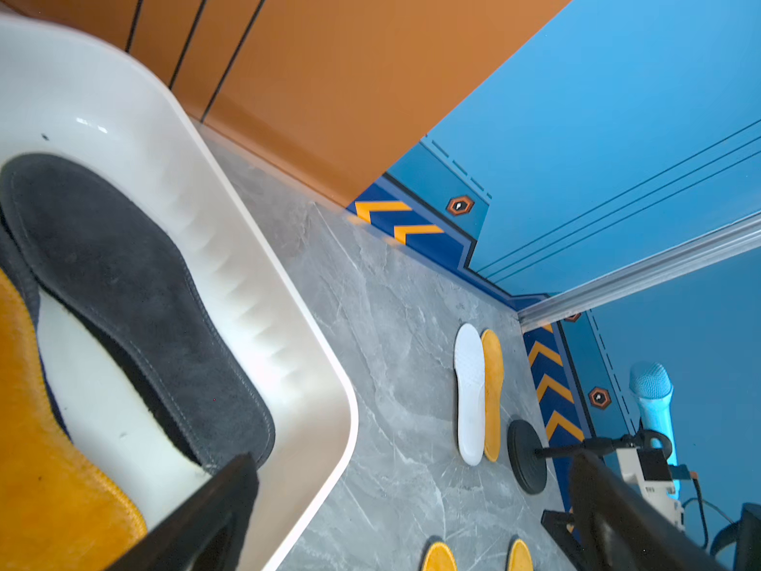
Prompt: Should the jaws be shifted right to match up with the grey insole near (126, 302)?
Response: No.

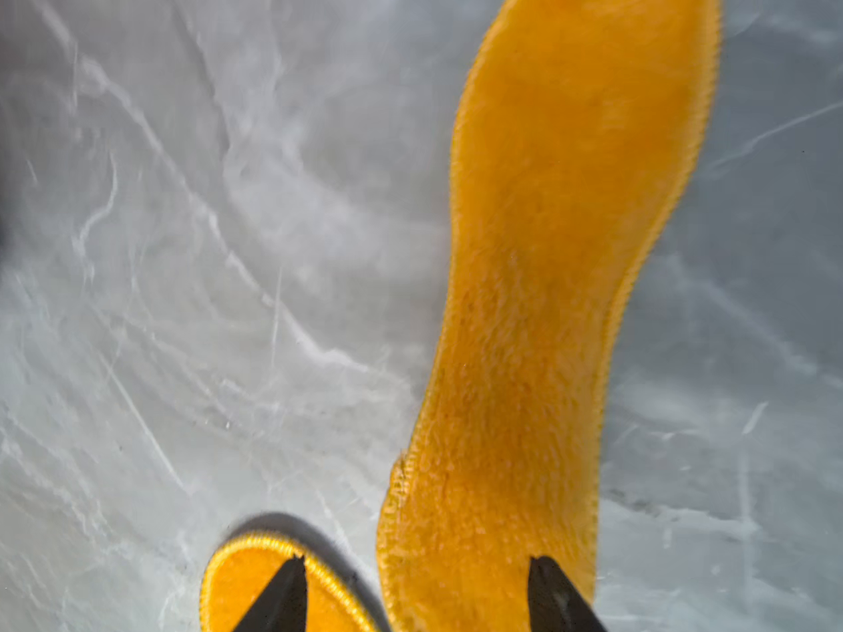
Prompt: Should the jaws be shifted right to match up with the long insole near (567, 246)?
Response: Yes.

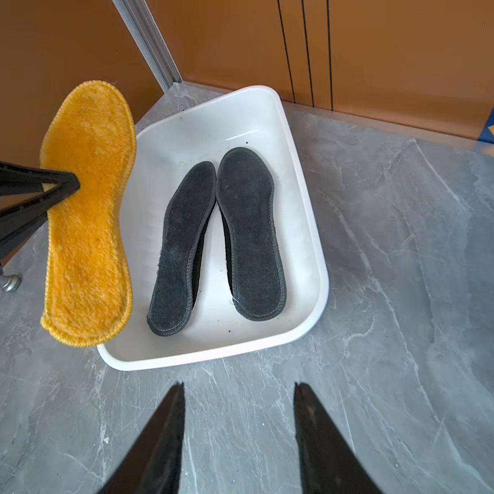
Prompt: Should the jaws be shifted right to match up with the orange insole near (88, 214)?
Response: No.

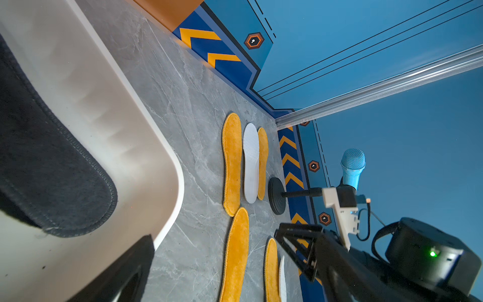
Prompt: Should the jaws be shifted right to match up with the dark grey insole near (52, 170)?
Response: No.

